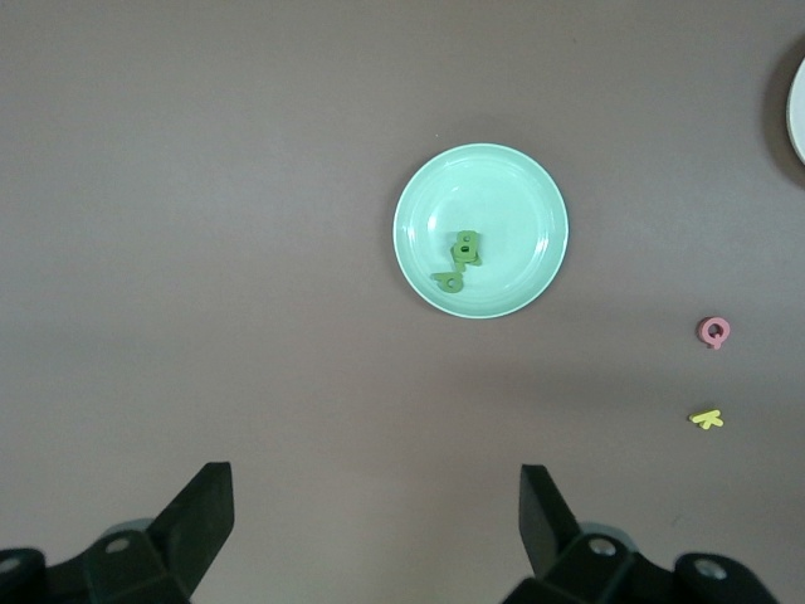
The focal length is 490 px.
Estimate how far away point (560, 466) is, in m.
0.620
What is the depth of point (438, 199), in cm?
57.9
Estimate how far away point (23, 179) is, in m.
0.605
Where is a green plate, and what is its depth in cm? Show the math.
Location: (487, 189)
Edge pixels: (394, 230), (567, 230)
Size in pixels = 567 − 394 = 173 px
Real size ≈ 20.0 cm
Depth = focal length × real size / size in pixels = 490 × 20.0 / 173 = 56.6 cm
